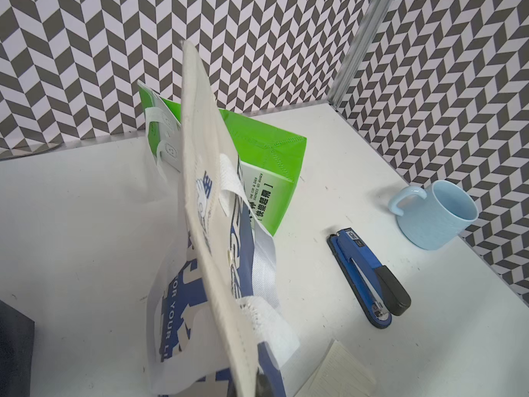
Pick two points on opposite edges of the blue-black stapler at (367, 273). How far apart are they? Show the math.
Actual size ≈ 5.5 cm
Opposite edges: (351, 286), (381, 264)
Size in pixels = √((381 − 351)² + (286 − 264)²) = 37 px
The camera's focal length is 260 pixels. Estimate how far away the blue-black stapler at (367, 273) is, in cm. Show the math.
Depth = focal length × actual size / size in pixels = 260 × 5.5 / 37 = 38.6 cm
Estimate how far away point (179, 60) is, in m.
0.446
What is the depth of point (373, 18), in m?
0.580
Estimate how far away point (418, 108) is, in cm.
58.8
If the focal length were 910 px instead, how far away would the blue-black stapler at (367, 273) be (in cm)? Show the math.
Depth = focal length × actual size / size in pixels = 910 × 5.5 / 37 = 135.3 cm
